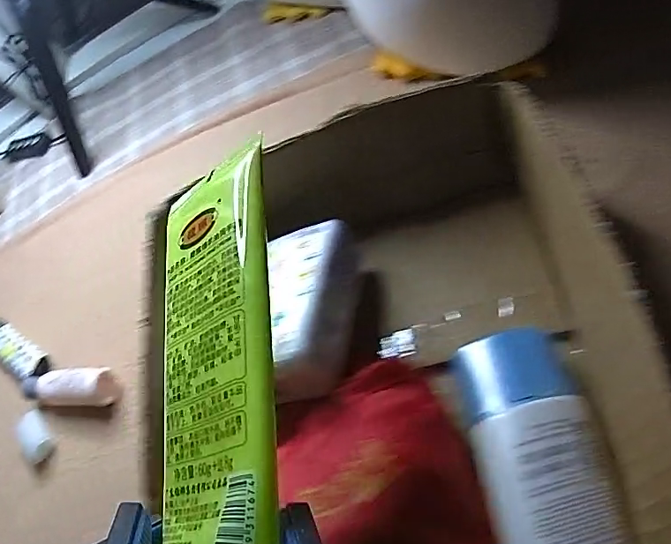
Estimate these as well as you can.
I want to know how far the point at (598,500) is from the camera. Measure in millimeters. About 149 millimeters
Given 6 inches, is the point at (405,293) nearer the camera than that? No
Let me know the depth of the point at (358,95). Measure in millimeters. About 324 millimeters
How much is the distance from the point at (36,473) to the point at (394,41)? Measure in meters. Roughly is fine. About 0.33 meters
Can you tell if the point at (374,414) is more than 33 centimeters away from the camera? No
